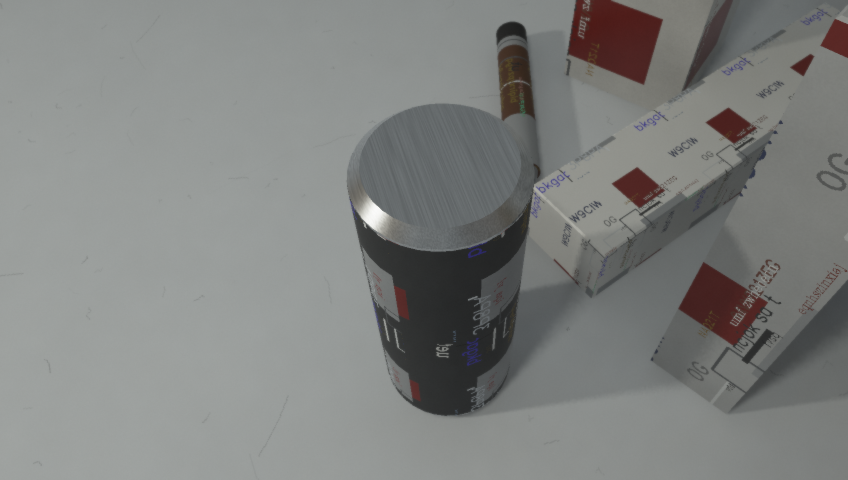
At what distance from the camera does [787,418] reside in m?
0.28

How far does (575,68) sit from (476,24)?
0.243 feet

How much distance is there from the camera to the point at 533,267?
0.33 m

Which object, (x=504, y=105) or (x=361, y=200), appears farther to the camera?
(x=504, y=105)

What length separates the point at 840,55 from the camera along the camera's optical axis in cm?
15.5

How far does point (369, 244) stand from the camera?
0.20 meters

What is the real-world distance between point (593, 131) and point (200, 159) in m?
0.21

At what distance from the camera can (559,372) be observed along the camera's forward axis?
0.30m

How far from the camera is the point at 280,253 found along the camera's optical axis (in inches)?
13.37

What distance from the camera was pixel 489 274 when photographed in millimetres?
199

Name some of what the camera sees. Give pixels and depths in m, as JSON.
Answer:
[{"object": "box", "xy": [671, 162], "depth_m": 0.313}, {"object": "can", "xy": [443, 248], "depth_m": 0.181}]

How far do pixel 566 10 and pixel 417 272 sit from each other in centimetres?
29.6

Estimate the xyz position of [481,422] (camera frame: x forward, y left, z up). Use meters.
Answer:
(0.288, -0.024, -0.076)

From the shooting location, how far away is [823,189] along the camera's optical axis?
0.593 ft

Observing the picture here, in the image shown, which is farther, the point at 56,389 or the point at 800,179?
the point at 56,389

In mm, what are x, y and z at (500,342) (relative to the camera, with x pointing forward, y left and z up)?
(246, -27, -36)

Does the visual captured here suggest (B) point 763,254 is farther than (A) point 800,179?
Yes

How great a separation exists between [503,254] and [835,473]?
17.9cm
